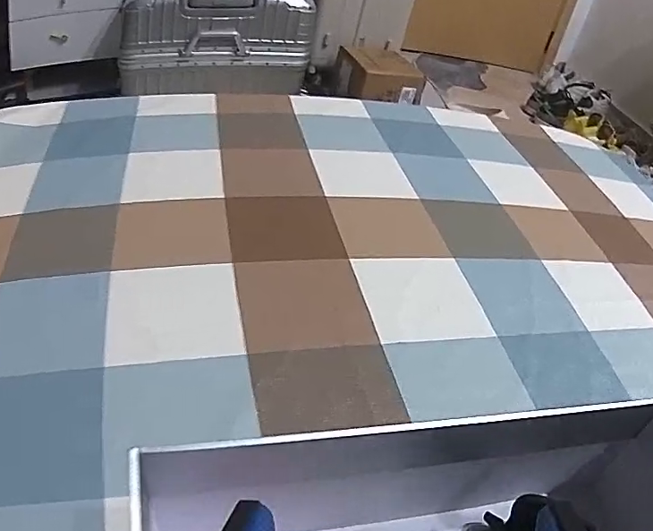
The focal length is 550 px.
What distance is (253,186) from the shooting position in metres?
0.35

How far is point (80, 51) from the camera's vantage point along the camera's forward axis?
1.40m

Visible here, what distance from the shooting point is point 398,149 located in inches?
16.53

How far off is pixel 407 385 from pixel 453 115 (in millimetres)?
339

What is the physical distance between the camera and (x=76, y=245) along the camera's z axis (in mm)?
282

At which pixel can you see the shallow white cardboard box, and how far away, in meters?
[404, 442], 0.148 meters

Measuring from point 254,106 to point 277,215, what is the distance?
0.531ft

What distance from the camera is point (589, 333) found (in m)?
0.29

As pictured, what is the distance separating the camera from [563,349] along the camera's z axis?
0.901ft

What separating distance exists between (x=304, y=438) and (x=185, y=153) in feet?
0.92

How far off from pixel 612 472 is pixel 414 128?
13.44 inches

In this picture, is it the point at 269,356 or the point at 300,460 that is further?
the point at 269,356

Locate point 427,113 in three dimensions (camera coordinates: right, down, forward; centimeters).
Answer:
(8.8, -14.3, 49.3)

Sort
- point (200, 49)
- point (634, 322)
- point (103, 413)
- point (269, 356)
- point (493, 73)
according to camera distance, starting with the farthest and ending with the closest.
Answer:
point (493, 73)
point (200, 49)
point (634, 322)
point (269, 356)
point (103, 413)

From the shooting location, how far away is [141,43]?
1.22m

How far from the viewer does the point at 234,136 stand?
0.40 metres

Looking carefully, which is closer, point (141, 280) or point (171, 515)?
point (171, 515)

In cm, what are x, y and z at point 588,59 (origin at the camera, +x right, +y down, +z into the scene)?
(109.6, -96.4, 212.8)
